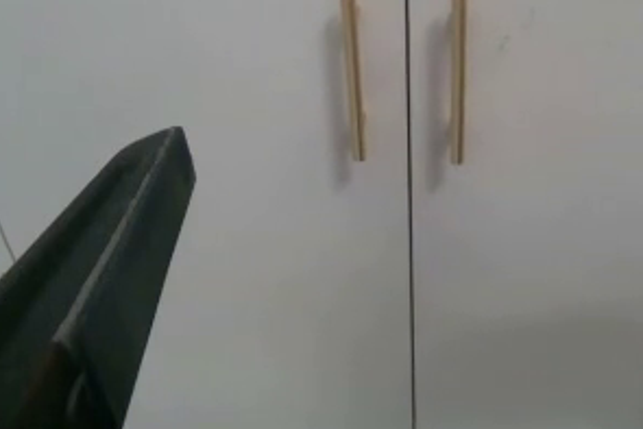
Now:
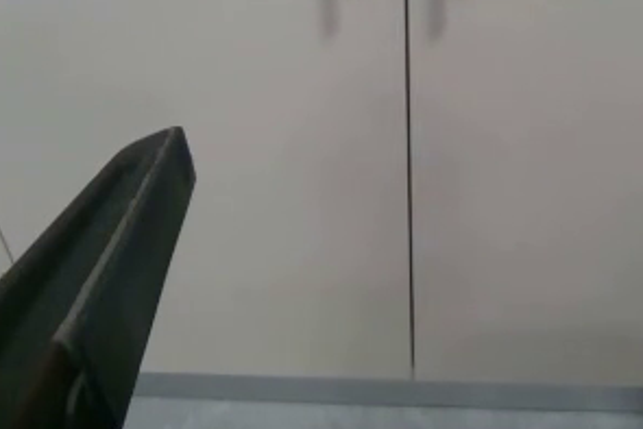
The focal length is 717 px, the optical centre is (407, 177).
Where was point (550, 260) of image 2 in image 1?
[537, 360]
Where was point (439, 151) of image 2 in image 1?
[437, 274]
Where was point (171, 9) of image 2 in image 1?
[203, 163]
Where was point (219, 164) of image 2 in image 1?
[242, 282]
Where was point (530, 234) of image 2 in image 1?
[519, 339]
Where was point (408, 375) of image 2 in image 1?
out of view
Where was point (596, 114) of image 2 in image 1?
[575, 247]
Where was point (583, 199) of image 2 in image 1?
[565, 312]
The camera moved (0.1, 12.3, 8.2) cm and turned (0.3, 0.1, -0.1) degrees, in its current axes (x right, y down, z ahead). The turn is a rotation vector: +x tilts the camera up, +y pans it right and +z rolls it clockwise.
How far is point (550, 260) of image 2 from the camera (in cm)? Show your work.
Same point in image 1: (537, 360)
Lens distortion: small
Without the rotation = (537, 360) rotated by (-0.3, -0.1, 0.1) degrees = (536, 364)
Shift in y = 364 - 260 = 104 px
Pixels from centre = 364 - 177 = 187 px
Depth = (focal length · move down - pixels from centre · move ahead) / shift = (717 · 12.3 - 187 · 8.2) / 104 = (8819.1 - 1533.4) / 104 = 7285.7 / 104 = 70.1 cm
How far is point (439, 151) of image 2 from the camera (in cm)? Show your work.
Same point in image 1: (437, 274)
Lens distortion: small
Without the rotation = (437, 274) rotated by (-0.3, -0.1, 0.1) degrees = (436, 278)
Shift in y = 278 - 151 = 127 px
Pixels from centre = 278 - 177 = 101 px
Depth = (focal length · move down - pixels from centre · move ahead) / shift = (717 · 12.3 - 101 · 8.2) / 127 = (8819.1 - 828.2) / 127 = 7990.9 / 127 = 62.9 cm
